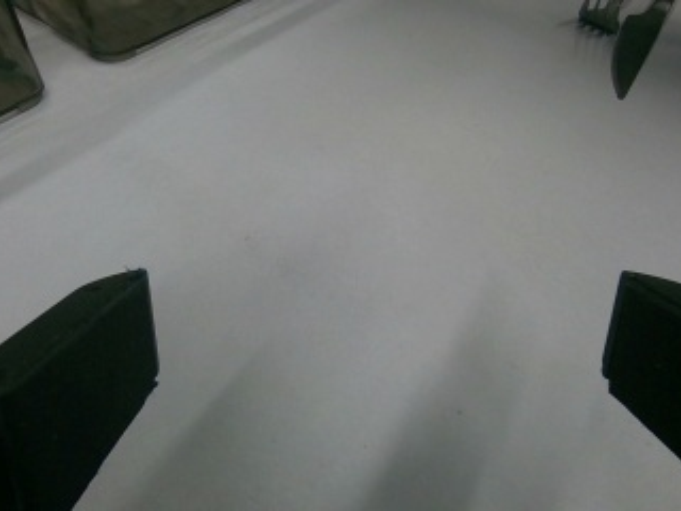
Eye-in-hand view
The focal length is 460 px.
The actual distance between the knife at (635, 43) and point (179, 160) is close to twenty-seven centimetres.
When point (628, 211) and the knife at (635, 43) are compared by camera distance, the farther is the knife at (635, 43).
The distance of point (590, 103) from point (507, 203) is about ten centimetres.
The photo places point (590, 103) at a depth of twenty-three centimetres.
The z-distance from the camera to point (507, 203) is eighteen centimetres.
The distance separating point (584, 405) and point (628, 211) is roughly nine centimetres.
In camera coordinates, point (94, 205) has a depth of fifteen centimetres.
